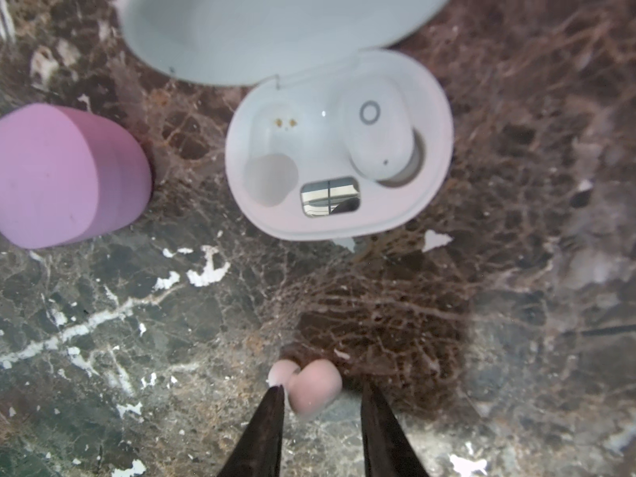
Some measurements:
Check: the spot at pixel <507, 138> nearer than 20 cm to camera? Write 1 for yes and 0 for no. 1
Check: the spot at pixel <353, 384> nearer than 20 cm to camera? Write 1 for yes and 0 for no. 1
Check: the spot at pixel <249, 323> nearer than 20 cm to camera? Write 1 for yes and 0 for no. 1
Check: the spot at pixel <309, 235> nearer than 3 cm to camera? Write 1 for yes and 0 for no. 0
